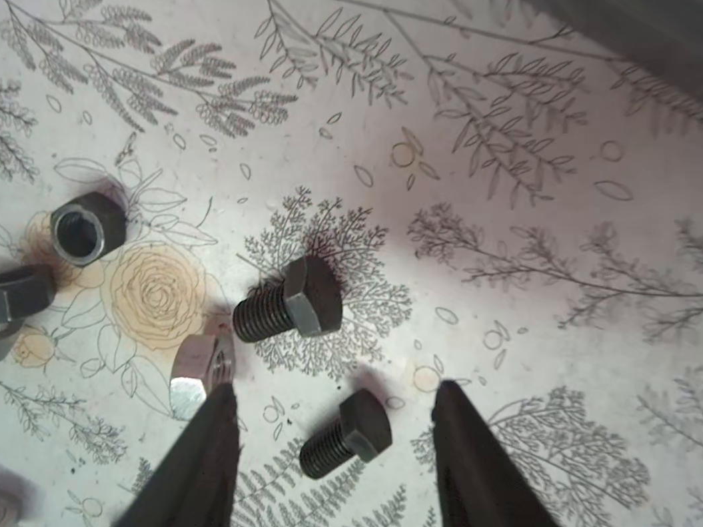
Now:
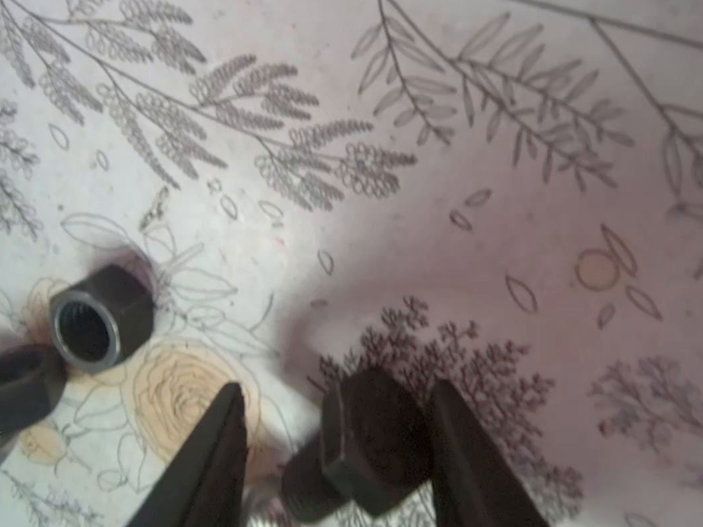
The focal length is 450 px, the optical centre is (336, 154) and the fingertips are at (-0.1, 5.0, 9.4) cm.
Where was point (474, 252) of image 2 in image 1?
[335, 152]
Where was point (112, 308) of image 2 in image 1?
[99, 214]
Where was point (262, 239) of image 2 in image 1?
[203, 161]
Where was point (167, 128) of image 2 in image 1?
[135, 91]
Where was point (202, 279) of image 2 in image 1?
[161, 195]
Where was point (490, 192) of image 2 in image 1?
[340, 114]
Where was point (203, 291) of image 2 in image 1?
[162, 203]
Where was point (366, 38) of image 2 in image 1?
[263, 25]
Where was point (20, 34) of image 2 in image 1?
[25, 32]
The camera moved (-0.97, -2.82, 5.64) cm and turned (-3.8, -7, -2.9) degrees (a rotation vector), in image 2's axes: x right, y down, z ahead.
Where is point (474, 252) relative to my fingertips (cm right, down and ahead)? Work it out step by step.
Match in image 1: (335, 152)
Lens distortion: small
With the camera's turn undone = (335, 152) rotated by (3.8, 7, 2.9) degrees = (391, 123)
Disparity in y = 123 - 252 = -129 px
Pixels from centre = 123 - 154 = -31 px
Depth = (focal length · move down - pixels from centre · move ahead) / disparity = (450 · (-2.82) - (-31) · 5.64) / (-129) = (-1269 - (-174.84)) / (-129) = -1094.16 / (-129) = 8.5 cm
Right of the camera ≈ 2.6 cm
Down from the camera ≈ 1.7 cm
From the fingertips = (right, down, depth) - fingertips = (2.6, 1.7, 8.5) - (-0.1, 5.0, 9.4) = (2.7, -3.3, -0.9) cm
Would the fingertips close on that exact spot? no
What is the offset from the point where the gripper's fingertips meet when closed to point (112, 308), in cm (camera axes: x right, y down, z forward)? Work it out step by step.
Match in image 1: (99, 214)
Lens distortion: small
With the camera's turn undone = (99, 214) rotated by (3.8, 7, 2.9) degrees = (165, 171)
Disparity in y = 171 - 308 = -137 px
Pixels from centre = 171 - 154 = 17 px
Depth = (focal length · move down - pixels from centre · move ahead) / disparity = (450 · (-2.82) - 17 · 5.64) / (-137) = (-1269 - 95.88) / (-137) = -1364.88 / (-137) = 10.0 cm
Right of the camera ≈ -5.0 cm
Down from the camera ≈ 3.2 cm
From the fingertips = (right, down, depth) - fingertips = (-5.0, 3.2, 10.0) - (-0.1, 5.0, 9.4) = (-4.9, -1.8, 0.6) cm
Would the fingertips close on that exact spot? maybe
